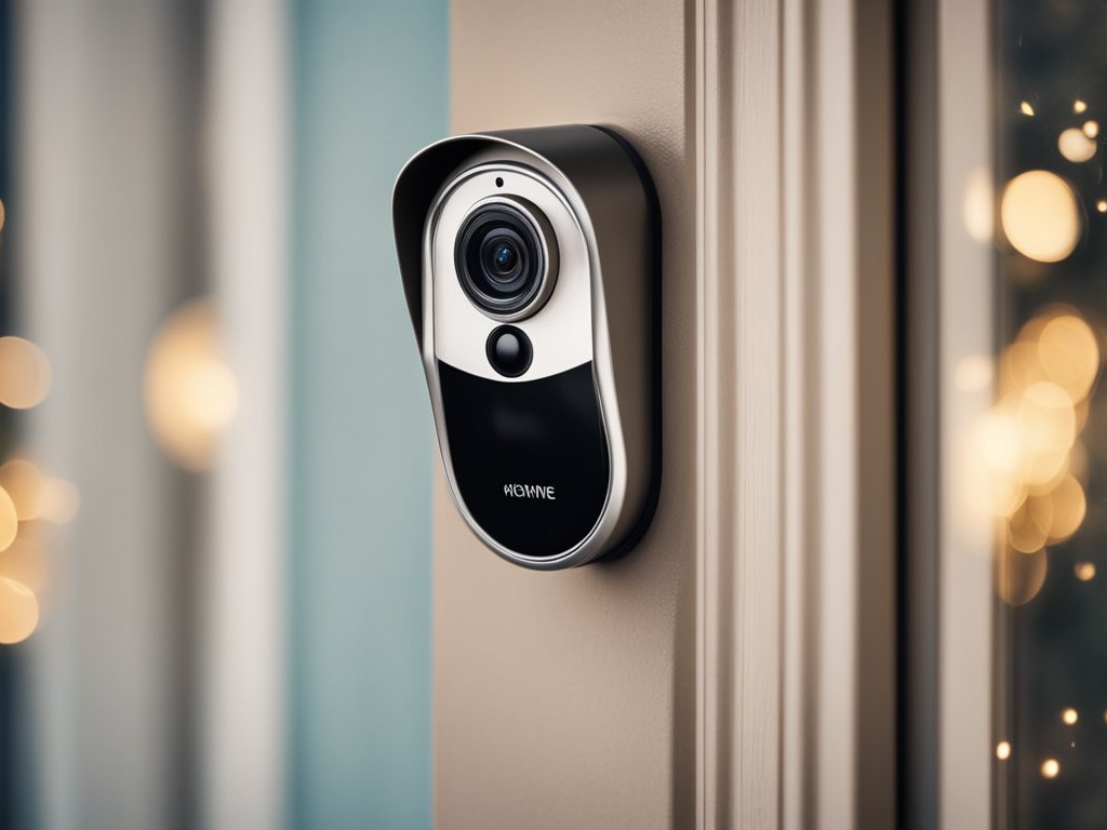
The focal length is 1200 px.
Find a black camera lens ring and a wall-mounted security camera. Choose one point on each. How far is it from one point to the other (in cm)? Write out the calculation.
Black camera lens ring: pixel (506, 257), depth ≈ 36.5 cm
Wall-mounted security camera: pixel (536, 335), depth ≈ 36.2 cm
Offset across the image ≈ 2.5 cm
Depth offset = 36.5 - 36.2 = 0.3 cm
Total distance = sqrt(offset across the image^2 + depth offset^2) = sqrt(2.5^2 + 0.3^2) = 2.5 cm
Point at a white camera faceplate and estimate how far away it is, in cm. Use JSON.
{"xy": [548, 321], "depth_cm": 36.0}
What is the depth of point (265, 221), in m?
0.538
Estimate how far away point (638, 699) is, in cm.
37.2
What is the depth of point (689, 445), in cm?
36.4
